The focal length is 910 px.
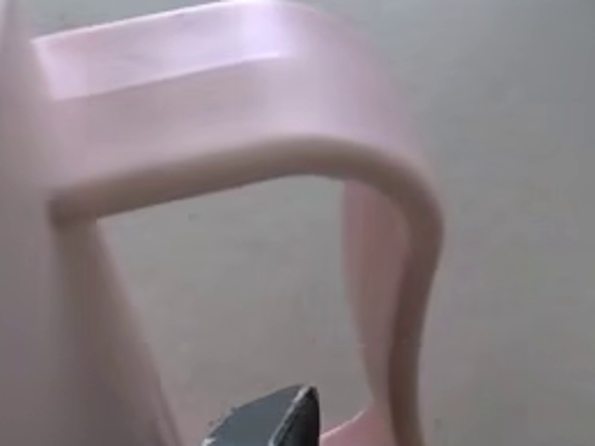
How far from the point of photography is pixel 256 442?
0.250ft

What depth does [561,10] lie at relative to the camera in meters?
0.189

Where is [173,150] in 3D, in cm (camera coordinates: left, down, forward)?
(1.0, -0.6, 7.3)

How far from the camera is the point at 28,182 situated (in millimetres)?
66

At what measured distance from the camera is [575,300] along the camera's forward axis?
137 mm

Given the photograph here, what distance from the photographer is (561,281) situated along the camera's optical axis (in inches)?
5.52

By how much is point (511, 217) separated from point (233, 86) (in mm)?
85

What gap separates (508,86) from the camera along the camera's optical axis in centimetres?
17.4

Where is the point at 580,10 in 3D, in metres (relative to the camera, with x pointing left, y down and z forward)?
(-0.059, -0.044, 0.188)

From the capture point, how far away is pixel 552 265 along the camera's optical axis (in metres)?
0.143

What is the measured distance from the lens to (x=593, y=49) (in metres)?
0.179

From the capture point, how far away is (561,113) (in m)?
0.168

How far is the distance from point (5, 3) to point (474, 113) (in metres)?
0.119

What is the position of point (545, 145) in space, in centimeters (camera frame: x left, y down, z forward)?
(-4.5, -1.4, 16.2)
